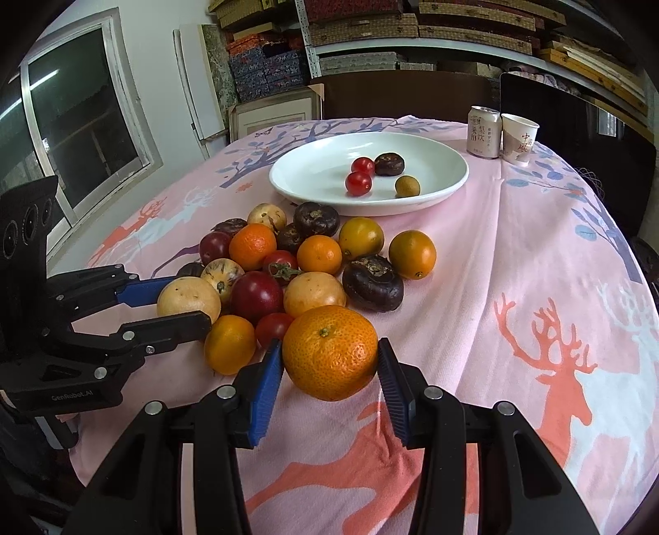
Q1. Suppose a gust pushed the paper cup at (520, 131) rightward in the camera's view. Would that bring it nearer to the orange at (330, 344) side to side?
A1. no

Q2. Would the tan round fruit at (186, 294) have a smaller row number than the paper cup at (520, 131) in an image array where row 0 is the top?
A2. no

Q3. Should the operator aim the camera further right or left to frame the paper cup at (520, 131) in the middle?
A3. right

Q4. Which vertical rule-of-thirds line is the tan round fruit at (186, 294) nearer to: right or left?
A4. left

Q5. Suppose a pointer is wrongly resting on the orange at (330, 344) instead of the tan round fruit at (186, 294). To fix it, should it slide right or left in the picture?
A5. left

